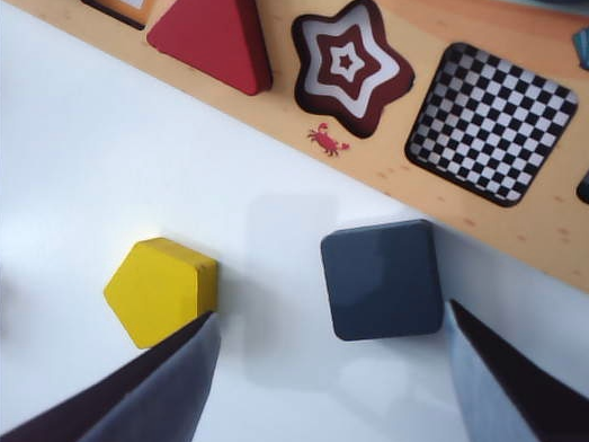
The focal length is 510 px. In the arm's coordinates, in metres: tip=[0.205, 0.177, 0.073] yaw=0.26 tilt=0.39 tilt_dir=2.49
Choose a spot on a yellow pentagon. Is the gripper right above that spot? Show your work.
Yellow pentagon: pixel (161, 291)
Going straight down, the gripper lands at: (342, 308)
Offset right in the image ≈ -0.059 m
Offset up in the image ≈ -0.003 m
Image right, in the arm's axes = (cos(yaw), sin(yaw)) = (cos(0.26), sin(0.26)) = (0.966, 0.257)
Image up, in the arm's axes = (-sin(yaw), cos(yaw)) = (-0.257, 0.966)
Move = offset right * image right + offset up * image up = -0.059 * (0.966, 0.257) + (-0.003) * (-0.257, 0.966) = (-0.056, -0.018) m
New position = tip + move = (0.205, 0.177) + (-0.056, -0.018) = (0.149, 0.159) m
Distance to move = sqrt((-0.056)^2 + (-0.018)^2) = 0.059 m
Lined up (within 0.02 m)? 0.059 >= 0.02, so no
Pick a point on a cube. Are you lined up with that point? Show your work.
Cube: pixel (384, 280)
Going straight down, the gripper lands at: (342, 308)
Offset right in the image ≈ 0.012 m
Offset up in the image ≈ 0.010 m
Image right, in the arm's axes = (cos(yaw), sin(yaw)) = (cos(0.26), sin(0.26)) = (0.966, 0.257)
Image up, in the arm's axes = (-sin(yaw), cos(yaw)) = (-0.257, 0.966)
Move = offset right * image right + offset up * image up = 0.012 * (0.966, 0.257) + 0.010 * (-0.257, 0.966) = (0.009, 0.013) m
New position = tip + move = (0.205, 0.177) + (0.009, 0.013) = (0.214, 0.190) m
Distance to move = sqrt(0.009^2 + 0.013^2) = 0.016 m
Lined up (within 0.02 m)? 0.016 < 0.02, so yes
